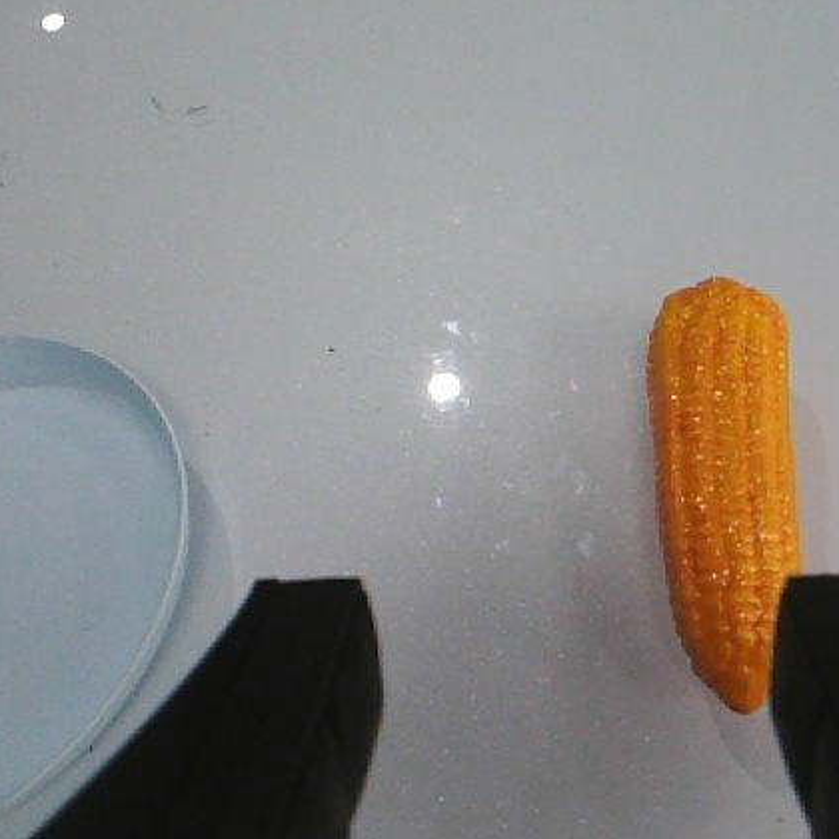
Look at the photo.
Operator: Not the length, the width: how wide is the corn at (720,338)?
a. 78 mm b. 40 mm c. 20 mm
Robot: b
